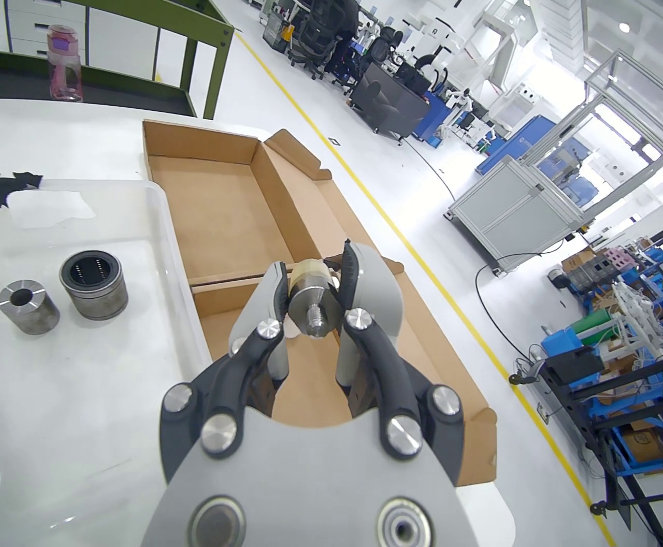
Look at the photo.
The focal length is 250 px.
- depth diff the surface at (434, 377) - the surface at (81, 448): 0.25 m.
- depth diff the surface at (329, 113) - the surface at (206, 143): 2.59 m.
- depth diff the surface at (432, 31) - the surface at (555, 368): 1.48 m.
- lens-to-surface at (510, 356) distance: 1.84 m.
